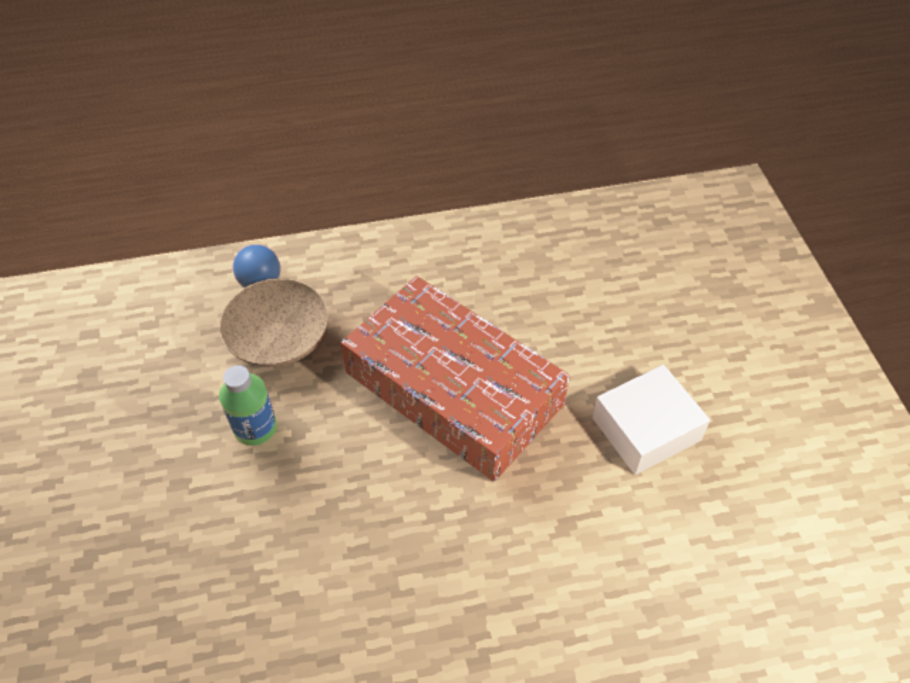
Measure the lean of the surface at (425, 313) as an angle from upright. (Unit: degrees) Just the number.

90

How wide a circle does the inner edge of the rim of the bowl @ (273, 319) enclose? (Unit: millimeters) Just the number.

141

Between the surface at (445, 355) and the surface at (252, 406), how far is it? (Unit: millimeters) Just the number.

244

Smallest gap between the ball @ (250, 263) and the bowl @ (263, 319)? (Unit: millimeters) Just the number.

7

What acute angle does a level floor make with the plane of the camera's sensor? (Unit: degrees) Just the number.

36

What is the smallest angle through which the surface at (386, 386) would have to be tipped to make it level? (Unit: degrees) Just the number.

90

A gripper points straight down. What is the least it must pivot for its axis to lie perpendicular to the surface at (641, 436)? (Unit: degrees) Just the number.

0

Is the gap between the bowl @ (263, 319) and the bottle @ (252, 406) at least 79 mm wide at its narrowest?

Nope.

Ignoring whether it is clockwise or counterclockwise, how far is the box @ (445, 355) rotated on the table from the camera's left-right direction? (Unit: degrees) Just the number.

40

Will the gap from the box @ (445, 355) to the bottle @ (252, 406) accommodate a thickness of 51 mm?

Yep.

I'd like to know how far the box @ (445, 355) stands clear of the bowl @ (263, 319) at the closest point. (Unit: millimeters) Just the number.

39

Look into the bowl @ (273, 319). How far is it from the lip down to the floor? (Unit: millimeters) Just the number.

44

